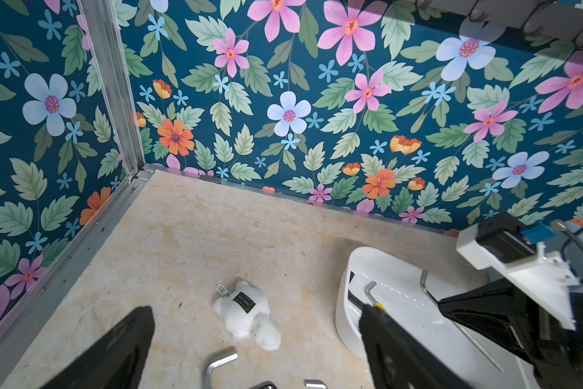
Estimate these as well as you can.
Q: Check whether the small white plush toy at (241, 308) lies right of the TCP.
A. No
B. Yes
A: A
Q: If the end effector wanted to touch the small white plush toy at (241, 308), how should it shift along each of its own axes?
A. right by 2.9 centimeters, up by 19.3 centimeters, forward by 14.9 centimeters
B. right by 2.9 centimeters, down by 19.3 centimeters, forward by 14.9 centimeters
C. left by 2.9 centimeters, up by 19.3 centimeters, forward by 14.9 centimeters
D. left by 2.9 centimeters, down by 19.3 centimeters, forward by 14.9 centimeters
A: D
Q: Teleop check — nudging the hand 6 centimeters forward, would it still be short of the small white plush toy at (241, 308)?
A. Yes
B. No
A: A
